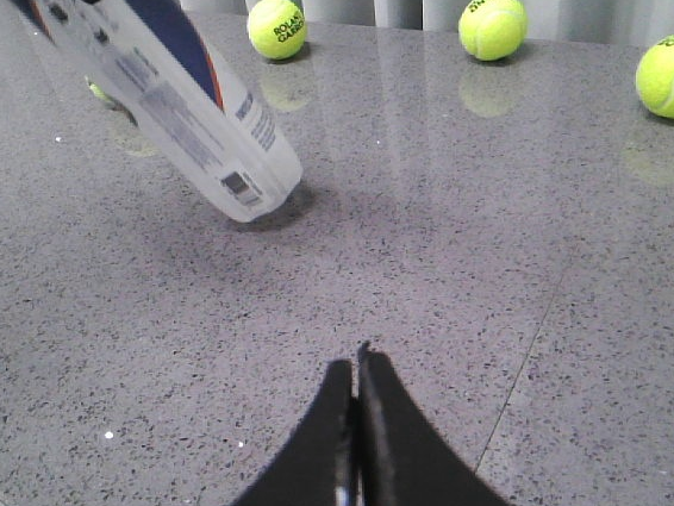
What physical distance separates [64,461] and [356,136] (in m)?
0.345

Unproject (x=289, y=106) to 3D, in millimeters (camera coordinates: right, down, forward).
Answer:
(-48, -149, 593)

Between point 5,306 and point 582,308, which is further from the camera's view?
point 5,306

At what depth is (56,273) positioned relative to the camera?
1.401 feet

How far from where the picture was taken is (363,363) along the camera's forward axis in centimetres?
11.0

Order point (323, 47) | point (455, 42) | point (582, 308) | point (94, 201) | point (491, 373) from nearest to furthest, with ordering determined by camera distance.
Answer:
1. point (491, 373)
2. point (582, 308)
3. point (94, 201)
4. point (455, 42)
5. point (323, 47)

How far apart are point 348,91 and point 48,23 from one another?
332mm

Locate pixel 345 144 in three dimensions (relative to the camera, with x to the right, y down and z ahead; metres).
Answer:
(0.008, -0.096, 0.519)

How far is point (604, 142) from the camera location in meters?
0.466

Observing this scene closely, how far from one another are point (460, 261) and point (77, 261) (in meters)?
0.275

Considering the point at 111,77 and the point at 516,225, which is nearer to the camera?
the point at 111,77

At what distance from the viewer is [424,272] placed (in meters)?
0.377

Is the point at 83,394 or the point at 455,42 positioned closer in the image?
the point at 83,394

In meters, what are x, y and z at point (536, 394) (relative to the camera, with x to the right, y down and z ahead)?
(0.100, 0.071, 0.296)

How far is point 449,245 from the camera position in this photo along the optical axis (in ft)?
1.289

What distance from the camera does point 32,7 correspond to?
0.318m

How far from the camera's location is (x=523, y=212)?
0.411m

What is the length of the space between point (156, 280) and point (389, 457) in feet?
1.159

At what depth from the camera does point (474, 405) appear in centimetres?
29.6

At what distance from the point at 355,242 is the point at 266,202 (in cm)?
6.9

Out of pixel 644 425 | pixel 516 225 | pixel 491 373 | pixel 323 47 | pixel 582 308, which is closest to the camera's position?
pixel 644 425

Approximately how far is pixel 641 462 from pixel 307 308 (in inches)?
7.61

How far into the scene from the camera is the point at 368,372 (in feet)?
0.344
